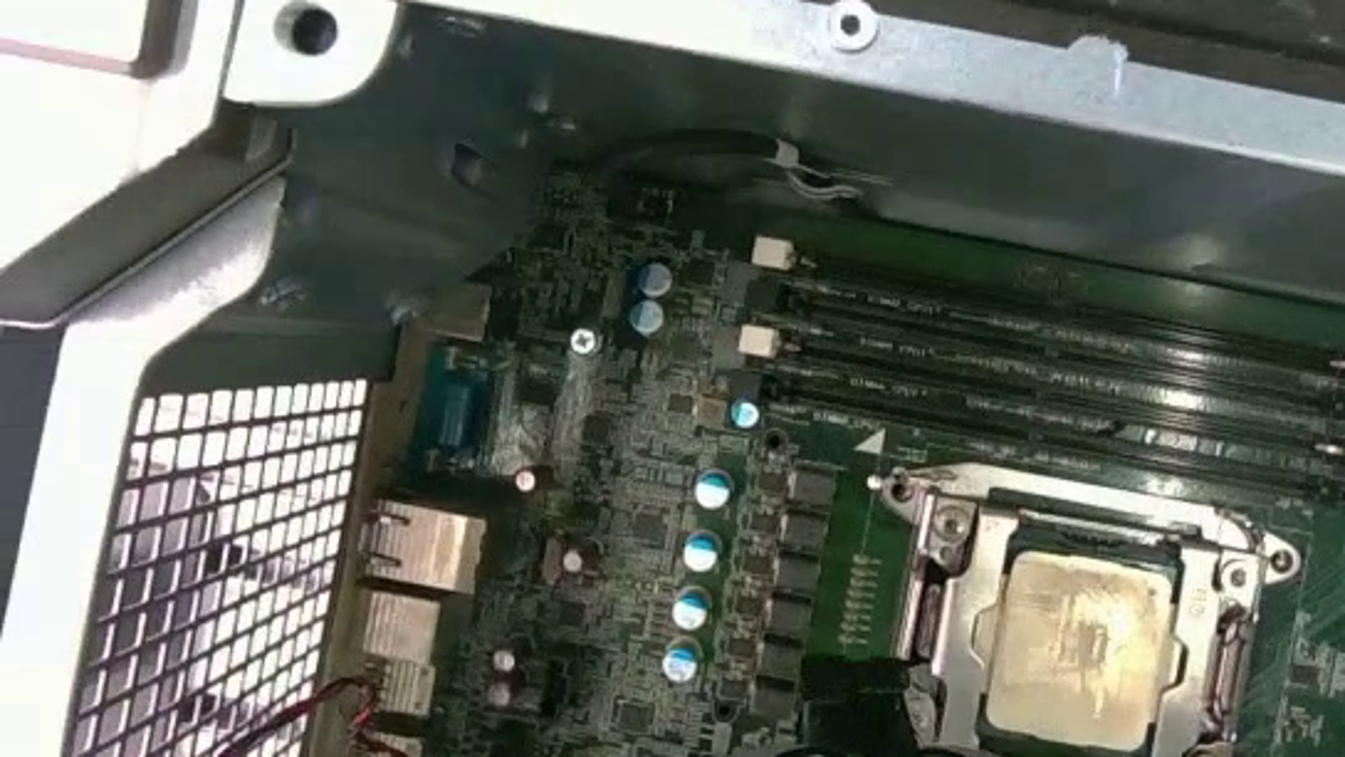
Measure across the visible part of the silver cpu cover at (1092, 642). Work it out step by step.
Real size: about 8.2 cm
Endpoints: (904, 609), (1245, 670)
Size in pixels = sqrt((1245 - 904)^2 + (670 - 609)^2) = 346 px
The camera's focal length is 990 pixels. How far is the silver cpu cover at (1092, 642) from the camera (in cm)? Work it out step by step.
Distance = focal length * real size / size in pixels = 990 * 8.2 / 346 = 23.5 cm
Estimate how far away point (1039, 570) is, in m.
0.229
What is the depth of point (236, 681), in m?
0.168
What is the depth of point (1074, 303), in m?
0.237
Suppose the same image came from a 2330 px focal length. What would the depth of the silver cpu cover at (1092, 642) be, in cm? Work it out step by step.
Distance = focal length * real size / size in pixels = 2330 * 8.2 / 346 = 55.2 cm
